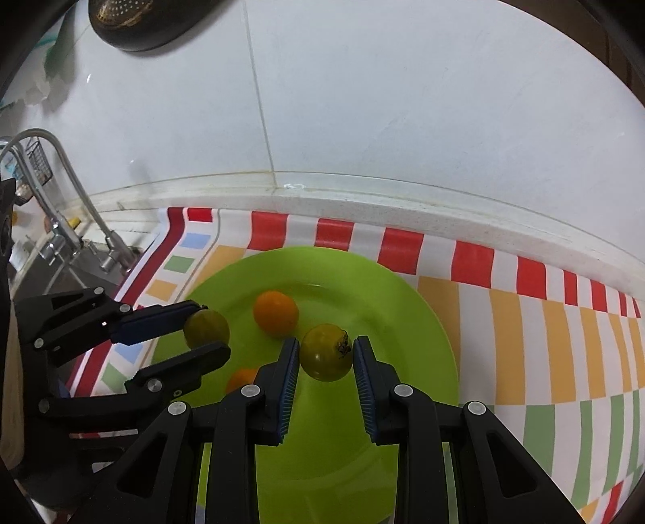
> Suppose one were moved onto the camera's line of sight to the other, both keeping their distances. Which of the greenish-yellow fruit at (327, 353) or the orange fruit at (275, 314) would do the blocking?
The greenish-yellow fruit
> Suppose scene points in front of the lens get negative z values. Which object's z is the minimum of the two, the orange fruit at (275, 314) or the greenish-yellow fruit at (327, 353)?
The orange fruit
